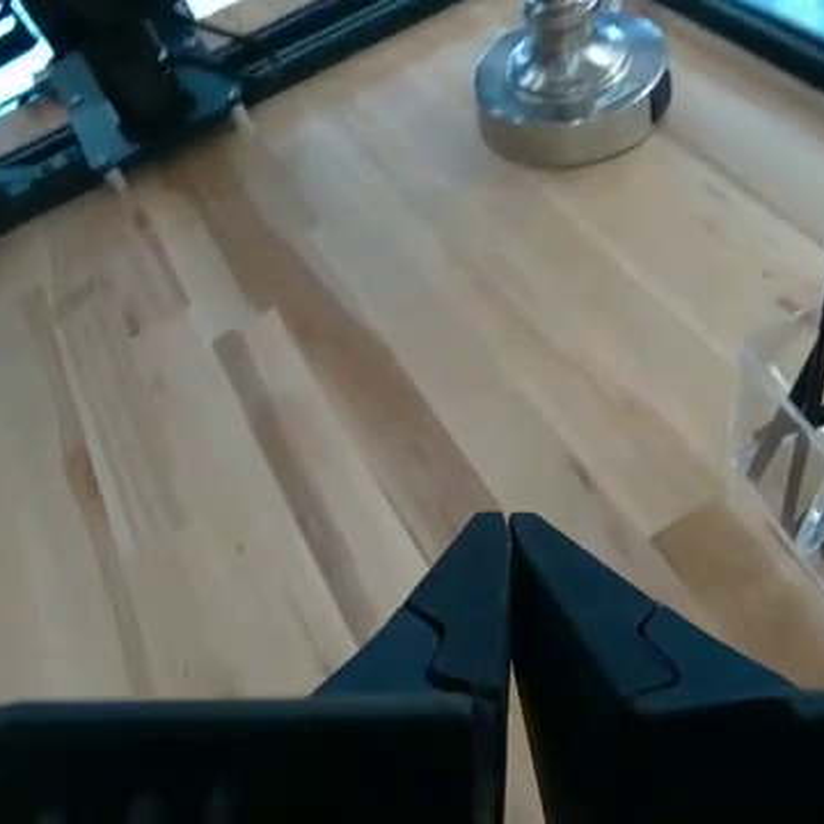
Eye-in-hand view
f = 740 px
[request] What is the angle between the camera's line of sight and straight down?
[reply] Approximately 37 degrees.
